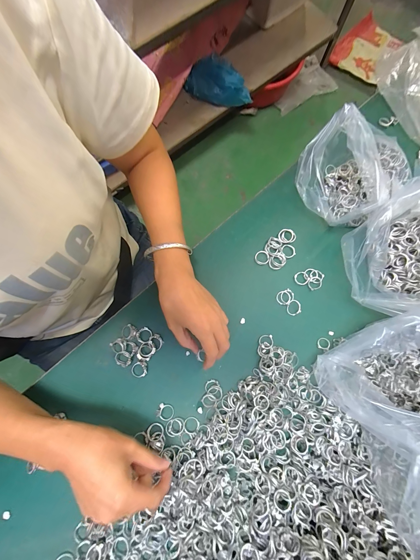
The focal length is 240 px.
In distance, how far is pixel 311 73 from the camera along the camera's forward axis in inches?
48.83

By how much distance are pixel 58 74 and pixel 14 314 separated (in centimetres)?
20.3

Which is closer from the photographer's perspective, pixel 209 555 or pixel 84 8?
pixel 84 8

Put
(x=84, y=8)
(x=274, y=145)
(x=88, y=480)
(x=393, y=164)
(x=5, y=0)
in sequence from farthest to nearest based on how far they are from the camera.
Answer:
(x=274, y=145), (x=393, y=164), (x=88, y=480), (x=84, y=8), (x=5, y=0)

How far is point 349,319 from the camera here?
36.5cm

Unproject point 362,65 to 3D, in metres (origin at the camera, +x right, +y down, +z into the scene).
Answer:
(0.802, -1.133, 1.244)

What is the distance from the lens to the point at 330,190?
39.3 cm

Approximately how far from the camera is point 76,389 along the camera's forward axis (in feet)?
1.086

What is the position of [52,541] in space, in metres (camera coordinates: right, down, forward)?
(-0.200, 0.332, 0.299)

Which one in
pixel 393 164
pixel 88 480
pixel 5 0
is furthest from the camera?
pixel 393 164

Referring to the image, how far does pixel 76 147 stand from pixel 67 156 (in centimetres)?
1.2

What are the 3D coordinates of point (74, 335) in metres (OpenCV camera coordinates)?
(-0.259, 0.106, 0.451)

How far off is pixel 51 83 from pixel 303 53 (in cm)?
130.6

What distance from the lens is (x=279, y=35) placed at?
1041 mm

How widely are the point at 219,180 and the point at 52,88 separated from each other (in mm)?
1066

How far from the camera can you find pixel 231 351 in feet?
1.153

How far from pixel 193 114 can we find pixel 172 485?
3.978 ft

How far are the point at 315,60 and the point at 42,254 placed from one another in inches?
66.15

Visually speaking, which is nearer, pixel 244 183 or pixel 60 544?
pixel 60 544

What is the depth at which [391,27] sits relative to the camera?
1.425 meters

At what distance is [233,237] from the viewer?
15.08 inches

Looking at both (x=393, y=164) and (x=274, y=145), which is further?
(x=274, y=145)

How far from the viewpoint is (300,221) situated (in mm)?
392
